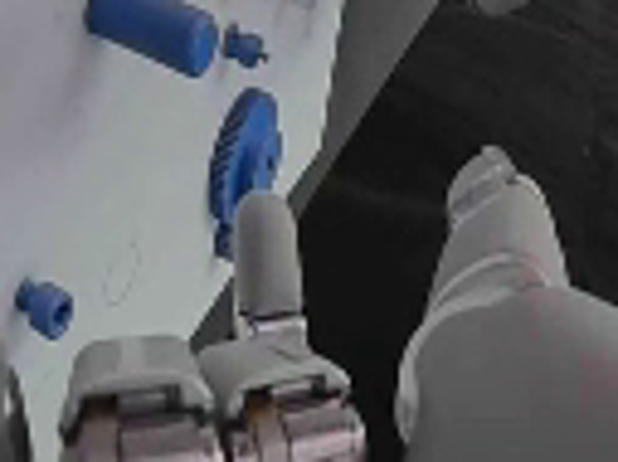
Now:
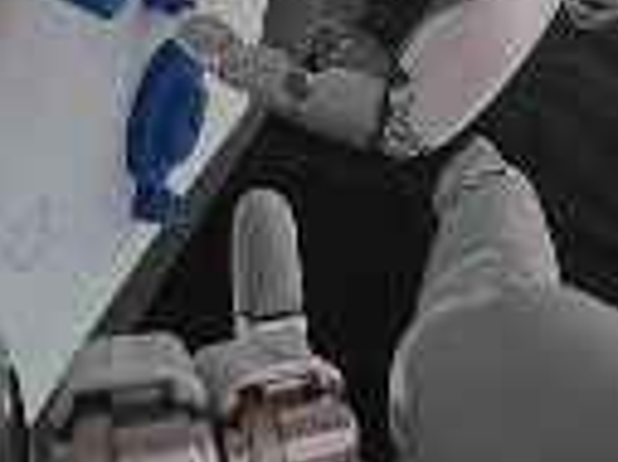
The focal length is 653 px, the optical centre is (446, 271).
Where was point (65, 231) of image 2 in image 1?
[154, 266]
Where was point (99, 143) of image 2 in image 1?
[186, 186]
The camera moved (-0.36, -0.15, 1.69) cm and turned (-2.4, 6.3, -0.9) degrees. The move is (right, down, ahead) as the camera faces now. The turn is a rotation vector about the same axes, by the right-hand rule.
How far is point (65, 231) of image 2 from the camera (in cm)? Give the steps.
Same point in image 1: (154, 266)
Lens distortion: too large to triangulate
Estimated depth ≈ 24.1 cm
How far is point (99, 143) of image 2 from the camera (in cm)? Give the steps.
Same point in image 1: (186, 186)
Lens distortion: too large to triangulate
Estimated depth ≈ 25.1 cm
